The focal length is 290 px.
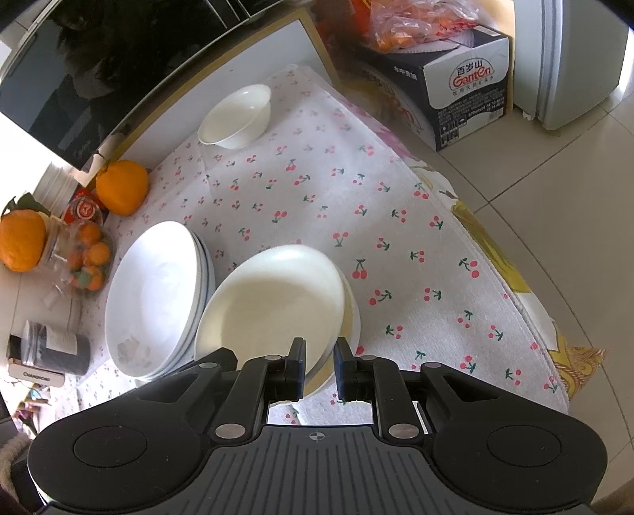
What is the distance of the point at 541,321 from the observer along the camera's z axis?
16.6 centimetres

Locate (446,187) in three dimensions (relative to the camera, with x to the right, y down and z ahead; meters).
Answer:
(0.120, -0.080, 0.249)

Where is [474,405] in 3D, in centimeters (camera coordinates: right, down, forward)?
(3.9, 3.3, 6.1)

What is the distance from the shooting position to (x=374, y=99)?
62.2 cm

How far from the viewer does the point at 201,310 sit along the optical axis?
0.803 feet

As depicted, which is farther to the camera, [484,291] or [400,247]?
[400,247]

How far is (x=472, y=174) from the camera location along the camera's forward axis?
0.558m

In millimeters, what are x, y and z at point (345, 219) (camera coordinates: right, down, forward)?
(25, -48, 261)

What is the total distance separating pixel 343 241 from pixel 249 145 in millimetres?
213

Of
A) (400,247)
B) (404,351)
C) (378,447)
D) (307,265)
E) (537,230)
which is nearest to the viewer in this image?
(378,447)

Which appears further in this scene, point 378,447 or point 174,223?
point 174,223

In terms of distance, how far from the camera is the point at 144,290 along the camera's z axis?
323mm

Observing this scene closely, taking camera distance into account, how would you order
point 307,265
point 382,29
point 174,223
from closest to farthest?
1. point 307,265
2. point 174,223
3. point 382,29

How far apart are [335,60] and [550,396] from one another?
836 mm

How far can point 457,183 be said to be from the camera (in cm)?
56.7

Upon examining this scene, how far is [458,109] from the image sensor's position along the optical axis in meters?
0.508

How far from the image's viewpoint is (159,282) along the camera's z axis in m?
0.314

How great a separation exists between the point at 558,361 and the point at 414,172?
0.655ft

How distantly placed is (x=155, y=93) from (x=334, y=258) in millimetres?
474

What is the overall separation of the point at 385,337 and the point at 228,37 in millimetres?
549

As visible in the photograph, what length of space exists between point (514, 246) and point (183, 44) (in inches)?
26.08

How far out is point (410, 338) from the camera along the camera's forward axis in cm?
20.4

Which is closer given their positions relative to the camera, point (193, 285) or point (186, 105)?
point (193, 285)
